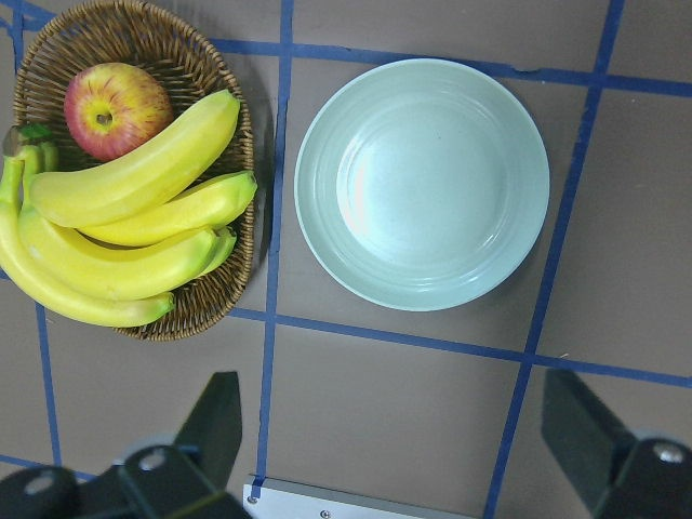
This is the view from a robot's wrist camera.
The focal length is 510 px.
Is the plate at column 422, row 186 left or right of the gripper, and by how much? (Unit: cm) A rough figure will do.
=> Right: 4 cm
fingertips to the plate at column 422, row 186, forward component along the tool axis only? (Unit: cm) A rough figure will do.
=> 26 cm
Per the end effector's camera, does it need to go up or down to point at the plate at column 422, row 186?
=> Up
